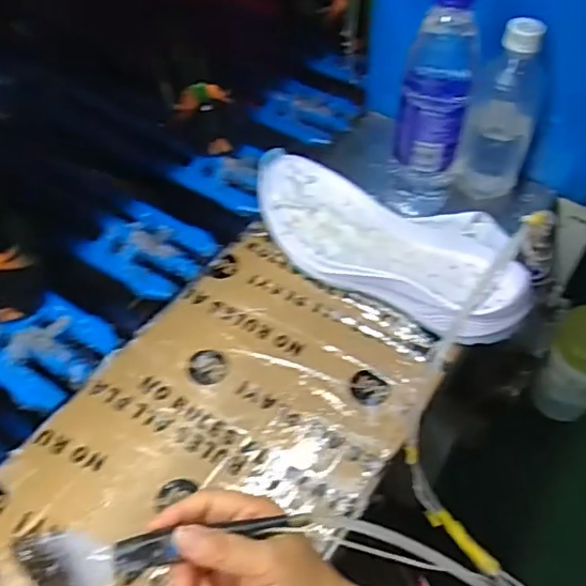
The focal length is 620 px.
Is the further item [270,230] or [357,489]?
[270,230]

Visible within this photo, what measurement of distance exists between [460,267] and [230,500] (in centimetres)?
29.6

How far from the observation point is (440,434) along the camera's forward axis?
1054 mm

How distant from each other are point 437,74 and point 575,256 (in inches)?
12.62

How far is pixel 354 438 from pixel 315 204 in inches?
9.25

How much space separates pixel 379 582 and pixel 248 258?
0.35 metres

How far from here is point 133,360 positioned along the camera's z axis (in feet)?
1.73

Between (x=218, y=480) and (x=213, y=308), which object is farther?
(x=213, y=308)

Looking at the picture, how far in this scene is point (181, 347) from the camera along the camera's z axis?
0.53 meters

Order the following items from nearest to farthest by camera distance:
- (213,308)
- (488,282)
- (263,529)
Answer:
1. (263,529)
2. (488,282)
3. (213,308)

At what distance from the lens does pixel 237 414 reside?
49.5cm

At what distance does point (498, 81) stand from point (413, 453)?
34.7 centimetres

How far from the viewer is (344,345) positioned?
532 millimetres

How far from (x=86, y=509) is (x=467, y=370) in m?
0.41

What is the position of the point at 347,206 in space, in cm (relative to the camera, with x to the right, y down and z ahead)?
(5.4, -8.4, 60.6)

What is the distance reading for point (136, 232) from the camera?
0.67m

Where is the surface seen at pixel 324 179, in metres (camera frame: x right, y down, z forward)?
(0.032, -0.112, 0.613)

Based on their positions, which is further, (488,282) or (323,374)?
(323,374)

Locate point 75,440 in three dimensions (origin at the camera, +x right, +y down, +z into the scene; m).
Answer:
(-0.163, 0.111, 0.485)

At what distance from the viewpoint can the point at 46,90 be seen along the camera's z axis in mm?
862

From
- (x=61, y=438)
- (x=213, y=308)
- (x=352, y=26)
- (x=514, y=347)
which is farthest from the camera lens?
(x=352, y=26)

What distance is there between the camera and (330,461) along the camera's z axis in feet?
1.53

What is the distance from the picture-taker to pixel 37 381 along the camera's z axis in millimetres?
574
